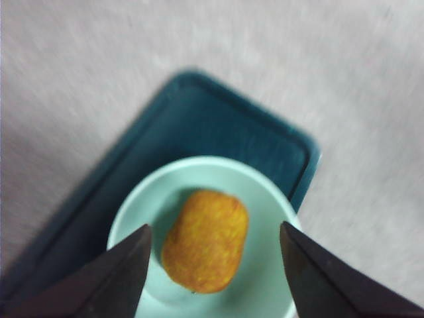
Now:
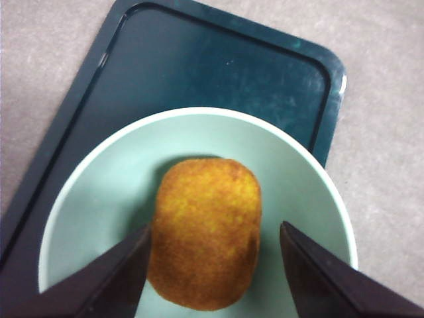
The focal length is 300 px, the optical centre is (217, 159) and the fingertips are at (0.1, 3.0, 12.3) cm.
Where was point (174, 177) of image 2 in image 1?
[197, 199]
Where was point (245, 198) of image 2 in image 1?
[239, 222]
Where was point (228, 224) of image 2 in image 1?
[227, 236]
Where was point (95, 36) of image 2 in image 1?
[154, 93]
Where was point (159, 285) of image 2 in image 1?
[173, 268]
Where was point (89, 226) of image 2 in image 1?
[135, 219]
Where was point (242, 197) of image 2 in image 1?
[237, 220]
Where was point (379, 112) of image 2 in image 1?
[340, 187]
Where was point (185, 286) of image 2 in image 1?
[191, 272]
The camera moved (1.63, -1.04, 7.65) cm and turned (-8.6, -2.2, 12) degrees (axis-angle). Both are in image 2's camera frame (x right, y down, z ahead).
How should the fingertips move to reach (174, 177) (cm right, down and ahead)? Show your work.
Match in image 1: (197, 199)
Lens distortion: small
With the camera's turn undone = (197, 199) rotated by (8.6, 2.2, -12) degrees = (213, 156)
Parallax in x = 213 - 174 = 39 px
Pixels from centre = 213 - 217 = -4 px
Depth = (focal length * move right - pixels from centre * move ahead) / parallax = (300 * 1.63 - (-4) * 7.65) / 39 = (489 - (-30.6)) / 39 = 519.6 / 39 = 13.3 cm
Right of the camera = (x - centre x) * depth / focal length = (174 - 217) * 13.3 / 300 = -1.9 cm
Down from the camera = (y - centre y) * depth / focal length = (177 - 159) * 13.3 / 300 = 0.8 cm
Offset = (right, down, depth) - fingertips = (-1.9, 0.8, 13.3) - (0.1, 3.0, 12.3) = (-2.0, -2.2, 1.0) cm
Would the fingertips close on that exact spot? no
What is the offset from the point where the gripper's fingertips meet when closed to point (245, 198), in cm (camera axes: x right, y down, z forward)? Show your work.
Match in image 1: (239, 222)
Lens distortion: small
With the camera's turn undone = (239, 222) rotated by (8.6, 2.2, -12) degrees = (258, 170)
Parallax in y = 170 - 198 = -28 px
Pixels from centre = 170 - 159 = 11 px
Depth = (focal length * move down - pixels from centre * move ahead) / parallax = (300 * (-1.04) - 11 * 7.65) / (-28) = (-312 - 84.15) / (-28) = -396.15 / (-28) = 14.1 cm
Right of the camera = (x - centre x) * depth / focal length = (245 - 217) * 14.1 / 300 = 1.3 cm
Down from the camera = (y - centre y) * depth / focal length = (198 - 159) * 14.1 / 300 = 1.8 cm
Offset = (right, down, depth) - fingertips = (1.3, 1.8, 14.1) - (0.1, 3.0, 12.3) = (1.2, -1.2, 1.8) cm
Would the fingertips close on that exact spot? no
